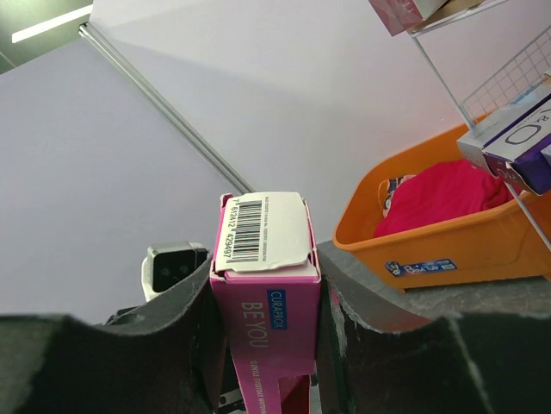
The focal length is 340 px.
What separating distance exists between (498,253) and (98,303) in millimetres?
808

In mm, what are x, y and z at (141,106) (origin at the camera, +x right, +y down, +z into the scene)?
(-394, -302, 999)

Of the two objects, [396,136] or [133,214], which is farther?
[133,214]

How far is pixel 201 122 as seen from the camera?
99.8 cm

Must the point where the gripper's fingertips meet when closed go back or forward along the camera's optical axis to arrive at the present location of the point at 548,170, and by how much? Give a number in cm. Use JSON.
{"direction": "forward", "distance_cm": 11.1}

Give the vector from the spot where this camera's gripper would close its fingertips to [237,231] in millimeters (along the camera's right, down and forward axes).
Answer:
(-11, -12, -31)

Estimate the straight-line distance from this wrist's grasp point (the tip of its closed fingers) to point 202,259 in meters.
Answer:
0.19

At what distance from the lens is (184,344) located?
67 millimetres

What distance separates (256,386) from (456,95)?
2.112 feet

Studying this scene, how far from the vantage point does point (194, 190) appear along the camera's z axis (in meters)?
1.00

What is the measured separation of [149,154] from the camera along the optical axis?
964 millimetres

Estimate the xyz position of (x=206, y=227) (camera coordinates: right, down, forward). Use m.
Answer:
(-0.199, 0.057, 0.992)

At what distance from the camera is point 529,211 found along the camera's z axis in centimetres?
39.2

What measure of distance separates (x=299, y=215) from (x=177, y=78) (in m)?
0.92

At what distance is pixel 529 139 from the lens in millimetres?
268

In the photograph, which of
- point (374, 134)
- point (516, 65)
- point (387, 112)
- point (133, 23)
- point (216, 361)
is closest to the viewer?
point (216, 361)

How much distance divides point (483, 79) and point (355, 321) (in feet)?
2.15

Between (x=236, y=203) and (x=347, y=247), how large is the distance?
0.51m

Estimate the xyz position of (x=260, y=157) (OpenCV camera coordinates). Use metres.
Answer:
(-0.039, -0.146, 0.977)

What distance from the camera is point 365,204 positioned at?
77.0cm

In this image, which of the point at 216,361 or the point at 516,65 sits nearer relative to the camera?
the point at 216,361

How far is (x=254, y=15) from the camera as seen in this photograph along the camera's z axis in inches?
27.39

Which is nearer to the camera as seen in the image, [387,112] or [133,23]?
[387,112]

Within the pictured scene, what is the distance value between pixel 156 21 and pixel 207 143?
35.4cm

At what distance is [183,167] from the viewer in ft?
3.31

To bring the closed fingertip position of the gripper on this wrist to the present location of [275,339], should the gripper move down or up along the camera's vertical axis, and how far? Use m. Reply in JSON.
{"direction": "down", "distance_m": 0.026}

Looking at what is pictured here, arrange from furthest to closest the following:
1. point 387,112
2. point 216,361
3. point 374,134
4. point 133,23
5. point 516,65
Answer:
point 133,23
point 374,134
point 387,112
point 516,65
point 216,361
